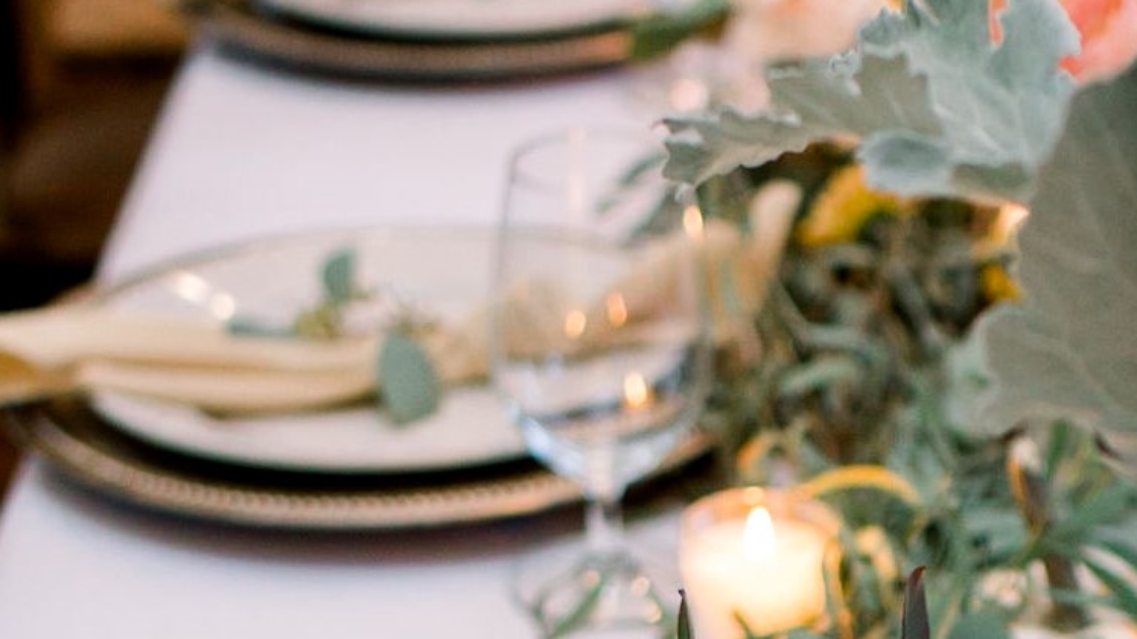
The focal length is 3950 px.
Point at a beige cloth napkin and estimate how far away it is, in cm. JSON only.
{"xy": [265, 359], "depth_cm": 172.2}
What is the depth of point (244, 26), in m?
2.18
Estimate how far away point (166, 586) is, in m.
1.62
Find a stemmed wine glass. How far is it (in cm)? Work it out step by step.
Location: (600, 347)
Endpoints: (595, 127), (605, 626)
Apparent size = √((605 − 595)² + (626 − 127)²) = 499 px
Physical size ≈ 19.6 cm
Depth = focal length × physical size / apparent size = 3950 × 19.6 / 499 = 155.2 cm
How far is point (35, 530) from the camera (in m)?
1.66
